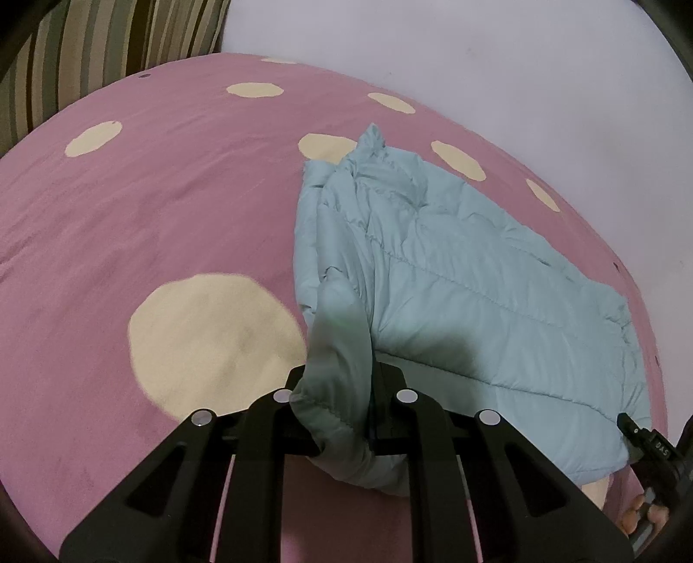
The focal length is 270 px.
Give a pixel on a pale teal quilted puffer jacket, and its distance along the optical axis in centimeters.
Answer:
[455, 277], 18.3 centimeters

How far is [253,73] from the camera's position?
0.432m

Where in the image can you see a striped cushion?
[108,39]

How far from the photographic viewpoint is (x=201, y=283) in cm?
15.4

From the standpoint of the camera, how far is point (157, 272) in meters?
0.147

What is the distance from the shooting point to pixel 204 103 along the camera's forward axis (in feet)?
0.983

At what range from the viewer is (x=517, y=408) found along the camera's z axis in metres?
0.141

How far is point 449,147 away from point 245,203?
39.4 centimetres

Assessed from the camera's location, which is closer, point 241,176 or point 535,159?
point 241,176

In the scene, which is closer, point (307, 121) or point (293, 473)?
point (293, 473)

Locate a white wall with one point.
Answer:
(476, 56)

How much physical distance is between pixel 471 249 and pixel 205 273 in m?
0.205

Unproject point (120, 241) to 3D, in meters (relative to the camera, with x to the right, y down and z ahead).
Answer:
(-0.172, -0.029, 0.148)

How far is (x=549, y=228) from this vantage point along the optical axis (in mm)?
387

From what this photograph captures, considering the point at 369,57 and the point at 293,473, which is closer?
the point at 293,473

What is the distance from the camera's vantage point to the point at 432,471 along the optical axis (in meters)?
0.047

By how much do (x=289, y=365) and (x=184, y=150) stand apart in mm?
249

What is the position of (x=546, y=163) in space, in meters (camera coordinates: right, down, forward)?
(0.552, -0.317, 0.519)

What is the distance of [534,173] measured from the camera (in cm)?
55.8

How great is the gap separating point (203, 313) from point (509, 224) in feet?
1.035
